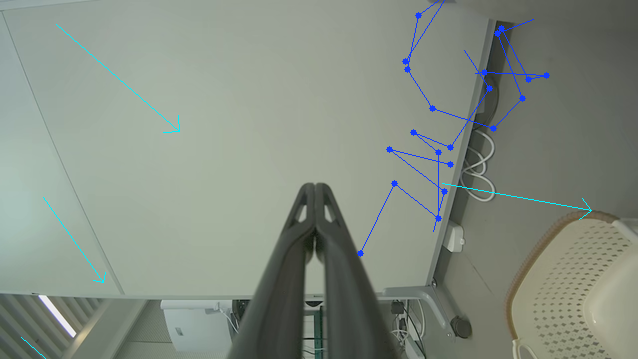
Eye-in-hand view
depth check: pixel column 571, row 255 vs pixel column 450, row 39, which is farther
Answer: pixel column 450, row 39
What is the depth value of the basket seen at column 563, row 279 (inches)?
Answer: 15.2
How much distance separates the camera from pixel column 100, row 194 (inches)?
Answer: 28.3
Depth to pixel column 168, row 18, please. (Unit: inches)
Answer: 20.9
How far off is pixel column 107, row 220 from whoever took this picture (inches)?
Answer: 29.9
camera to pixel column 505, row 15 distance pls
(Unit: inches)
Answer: 12.0
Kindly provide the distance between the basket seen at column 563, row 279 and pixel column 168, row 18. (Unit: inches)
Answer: 36.5
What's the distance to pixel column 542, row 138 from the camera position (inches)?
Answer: 20.1
